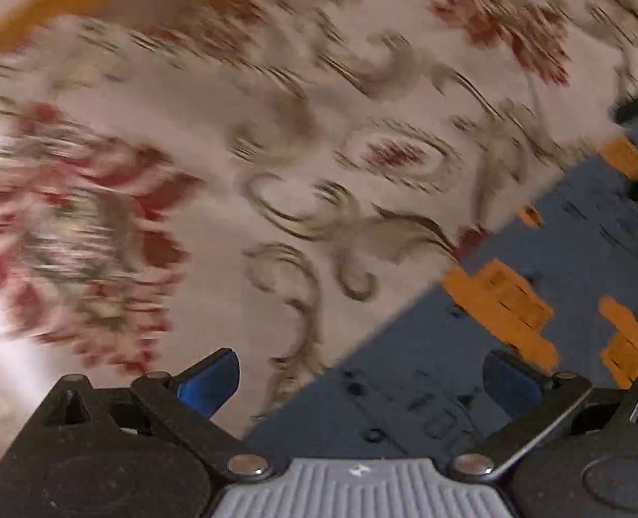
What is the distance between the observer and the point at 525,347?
0.180 meters

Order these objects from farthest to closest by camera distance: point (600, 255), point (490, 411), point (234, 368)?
1. point (600, 255)
2. point (490, 411)
3. point (234, 368)

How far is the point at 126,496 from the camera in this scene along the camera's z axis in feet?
0.155

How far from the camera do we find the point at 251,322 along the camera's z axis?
18.8 centimetres

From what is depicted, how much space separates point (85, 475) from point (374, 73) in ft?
0.850

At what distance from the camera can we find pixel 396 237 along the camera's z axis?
0.206 meters

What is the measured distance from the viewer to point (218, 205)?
7.78 inches

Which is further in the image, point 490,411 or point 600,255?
point 600,255

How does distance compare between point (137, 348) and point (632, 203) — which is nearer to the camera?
point (137, 348)

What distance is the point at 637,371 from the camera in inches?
6.02

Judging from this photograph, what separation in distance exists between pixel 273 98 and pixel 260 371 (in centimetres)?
16.4

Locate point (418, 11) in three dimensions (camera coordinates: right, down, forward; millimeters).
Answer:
(76, -203, 261)

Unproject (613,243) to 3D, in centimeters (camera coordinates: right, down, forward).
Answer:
(18.9, -1.0, 19.7)

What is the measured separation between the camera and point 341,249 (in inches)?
7.82

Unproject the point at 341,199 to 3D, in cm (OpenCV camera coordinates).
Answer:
(1.2, -3.1, 20.0)

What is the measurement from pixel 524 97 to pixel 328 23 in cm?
16.6

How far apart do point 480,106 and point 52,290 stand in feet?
0.934

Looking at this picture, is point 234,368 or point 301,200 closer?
point 234,368

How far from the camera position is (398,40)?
0.242 m

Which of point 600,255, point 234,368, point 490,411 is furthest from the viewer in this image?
point 600,255

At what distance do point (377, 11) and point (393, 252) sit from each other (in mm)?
207

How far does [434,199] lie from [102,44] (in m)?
0.262

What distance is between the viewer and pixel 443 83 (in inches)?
9.39
